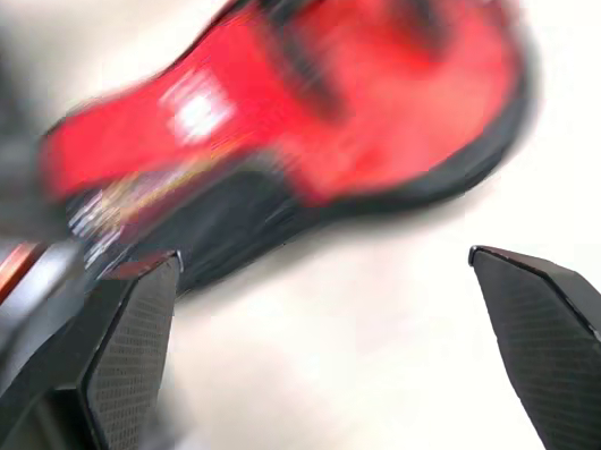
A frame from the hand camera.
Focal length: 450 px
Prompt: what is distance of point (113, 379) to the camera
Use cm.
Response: About 6.5 centimetres from the camera.

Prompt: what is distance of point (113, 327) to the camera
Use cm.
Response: About 6.6 centimetres from the camera.

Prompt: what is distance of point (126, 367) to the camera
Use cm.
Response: About 7.0 centimetres from the camera.

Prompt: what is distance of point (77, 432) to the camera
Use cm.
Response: About 5.9 centimetres from the camera.

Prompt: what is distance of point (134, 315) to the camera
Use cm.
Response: About 7.4 centimetres from the camera.

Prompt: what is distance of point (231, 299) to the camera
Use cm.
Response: About 22.2 centimetres from the camera.

